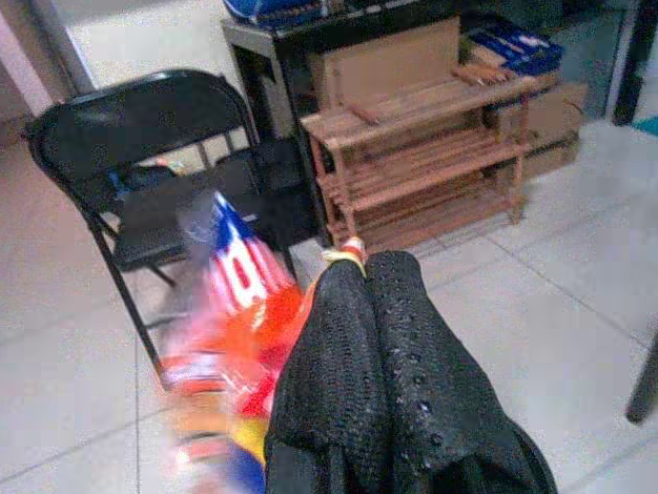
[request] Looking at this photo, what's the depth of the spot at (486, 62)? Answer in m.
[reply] Maybe 1.233 m.
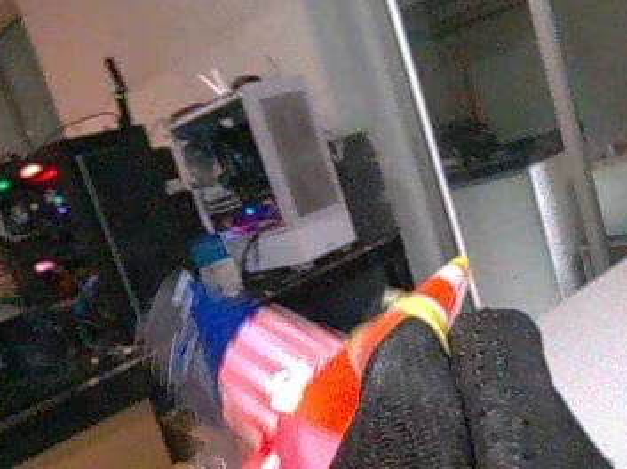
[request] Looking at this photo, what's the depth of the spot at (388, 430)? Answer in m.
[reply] Maybe 0.068 m.
